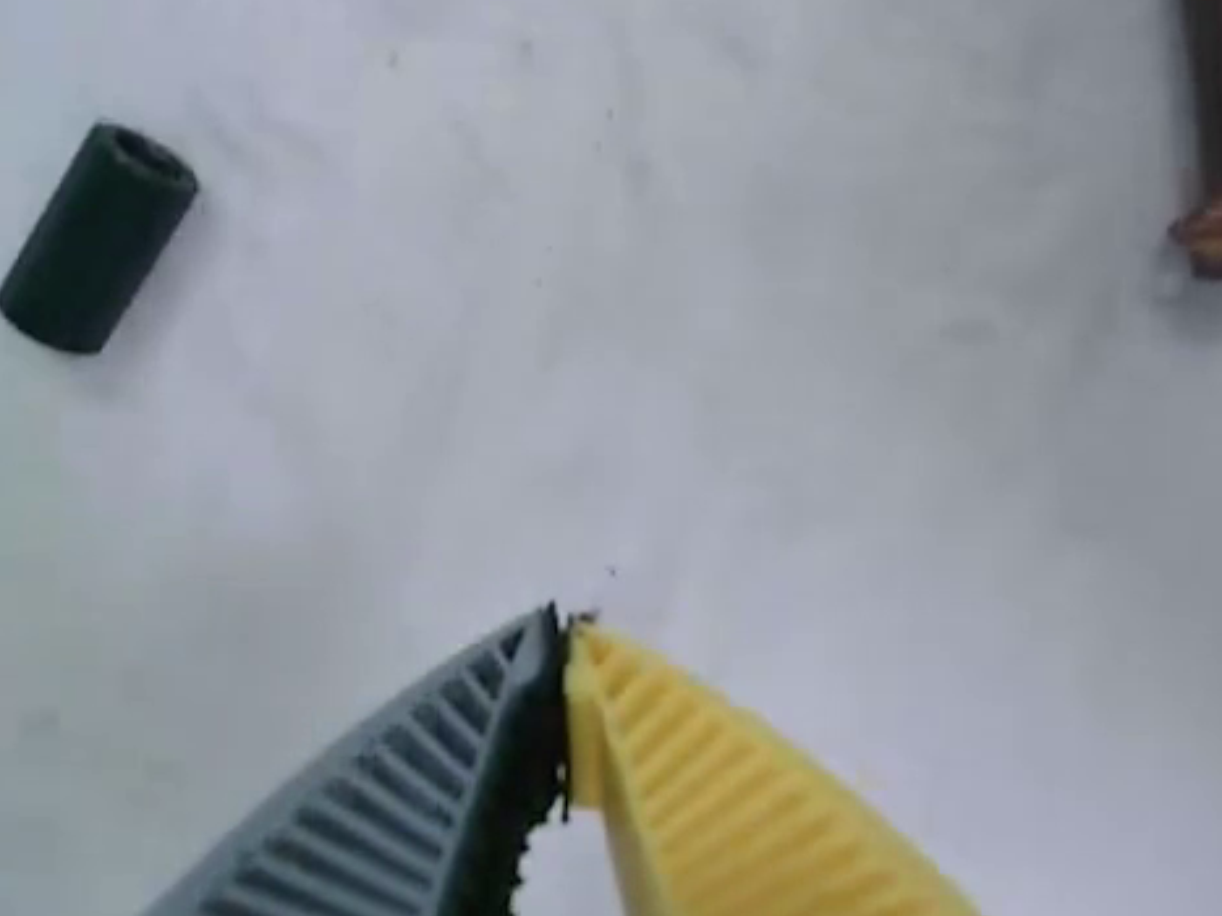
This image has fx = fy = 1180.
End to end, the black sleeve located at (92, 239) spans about 0.04 m.
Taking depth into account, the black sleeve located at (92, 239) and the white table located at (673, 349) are 0.10 m apart.
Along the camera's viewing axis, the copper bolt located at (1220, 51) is 0.18 m out.
